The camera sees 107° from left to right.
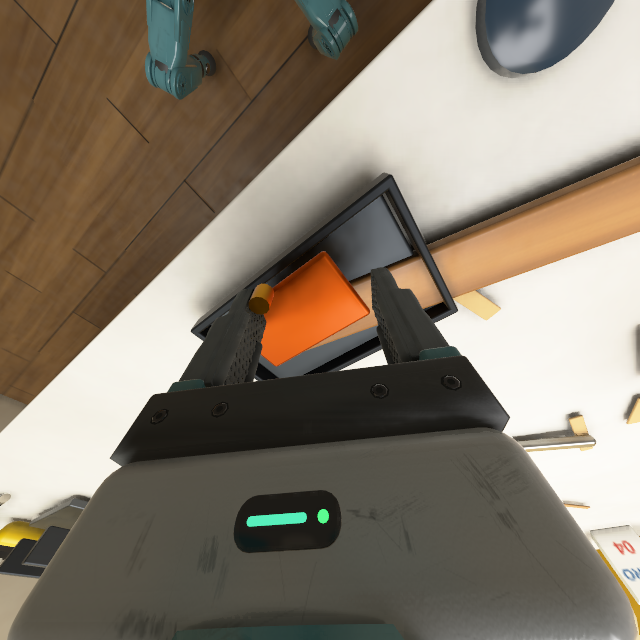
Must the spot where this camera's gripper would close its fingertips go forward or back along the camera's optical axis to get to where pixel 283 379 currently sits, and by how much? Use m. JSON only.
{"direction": "back", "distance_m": 0.084}

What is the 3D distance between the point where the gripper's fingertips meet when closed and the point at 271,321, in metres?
0.036

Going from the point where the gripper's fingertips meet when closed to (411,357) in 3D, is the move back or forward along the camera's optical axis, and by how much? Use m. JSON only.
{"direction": "back", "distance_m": 0.072}

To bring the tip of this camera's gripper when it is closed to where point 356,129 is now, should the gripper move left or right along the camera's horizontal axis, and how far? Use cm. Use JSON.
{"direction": "right", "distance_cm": 2.7}

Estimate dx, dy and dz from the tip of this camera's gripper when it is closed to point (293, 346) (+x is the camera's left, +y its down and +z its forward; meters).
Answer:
(0.017, 0.035, 0.024)

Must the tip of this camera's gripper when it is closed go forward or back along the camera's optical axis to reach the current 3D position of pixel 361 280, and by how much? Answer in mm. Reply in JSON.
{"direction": "forward", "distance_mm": 32}

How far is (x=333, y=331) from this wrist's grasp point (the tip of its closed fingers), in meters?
0.031

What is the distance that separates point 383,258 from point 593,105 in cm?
14.9

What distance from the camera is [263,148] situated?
75.2 centimetres

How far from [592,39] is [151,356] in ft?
1.361

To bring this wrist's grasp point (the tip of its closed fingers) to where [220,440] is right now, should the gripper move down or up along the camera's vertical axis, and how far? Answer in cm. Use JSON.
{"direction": "down", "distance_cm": 4.4}

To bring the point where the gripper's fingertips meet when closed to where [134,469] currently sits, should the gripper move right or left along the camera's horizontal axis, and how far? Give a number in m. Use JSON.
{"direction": "left", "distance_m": 0.040}

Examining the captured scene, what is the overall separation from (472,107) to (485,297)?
14.2 centimetres

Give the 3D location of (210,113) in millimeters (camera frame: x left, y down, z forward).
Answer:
(328, -619, 703)

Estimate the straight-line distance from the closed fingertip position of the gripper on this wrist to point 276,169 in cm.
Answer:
9.4

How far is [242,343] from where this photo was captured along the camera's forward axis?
0.386ft

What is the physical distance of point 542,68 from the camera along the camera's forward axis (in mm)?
127

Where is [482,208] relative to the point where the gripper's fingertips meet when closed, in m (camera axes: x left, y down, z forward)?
(-0.125, -0.069, 0.023)

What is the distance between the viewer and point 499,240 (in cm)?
16.6

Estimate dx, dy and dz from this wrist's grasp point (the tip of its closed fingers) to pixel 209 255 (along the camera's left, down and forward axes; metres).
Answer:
(0.090, -0.040, 0.045)
